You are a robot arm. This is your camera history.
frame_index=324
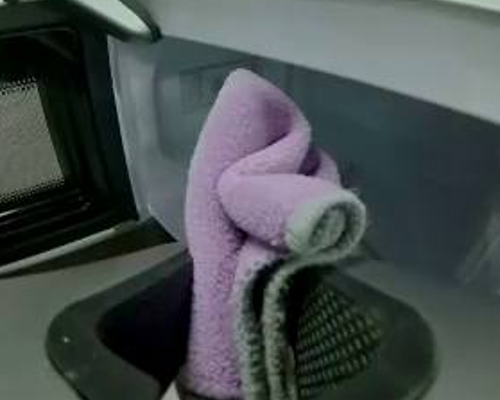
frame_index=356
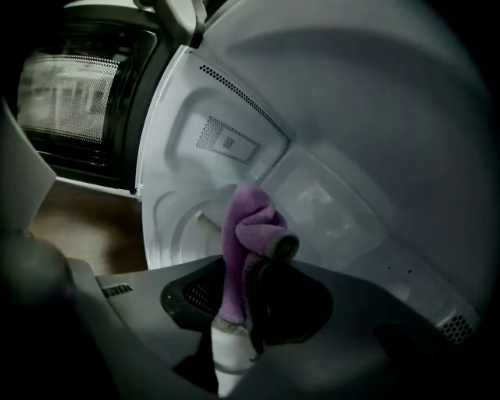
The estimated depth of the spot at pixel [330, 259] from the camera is 209 mm.
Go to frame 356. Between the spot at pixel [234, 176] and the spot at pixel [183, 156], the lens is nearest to the spot at pixel [183, 156].
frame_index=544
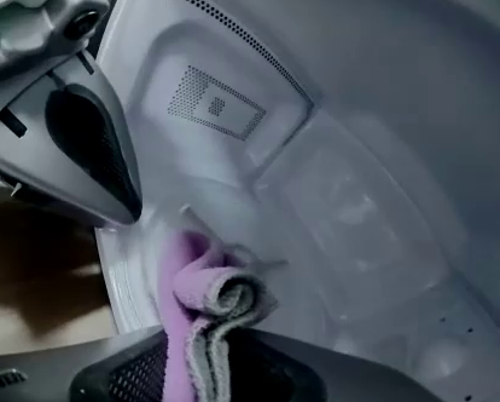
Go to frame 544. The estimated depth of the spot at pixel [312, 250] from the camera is 285 mm.
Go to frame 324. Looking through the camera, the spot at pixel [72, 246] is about 279 mm away.
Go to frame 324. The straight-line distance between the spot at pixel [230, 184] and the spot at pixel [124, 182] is 224 mm.
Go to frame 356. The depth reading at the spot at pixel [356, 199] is 184 mm.
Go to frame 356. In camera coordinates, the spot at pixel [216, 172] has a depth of 233 mm.
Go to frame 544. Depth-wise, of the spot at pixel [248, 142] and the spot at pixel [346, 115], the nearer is the spot at pixel [346, 115].
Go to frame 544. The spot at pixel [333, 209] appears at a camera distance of 274 mm.
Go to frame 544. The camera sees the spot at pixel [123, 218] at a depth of 99 mm.
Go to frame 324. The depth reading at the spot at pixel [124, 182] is 274 mm.
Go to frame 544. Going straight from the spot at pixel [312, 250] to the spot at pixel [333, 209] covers 69 mm.
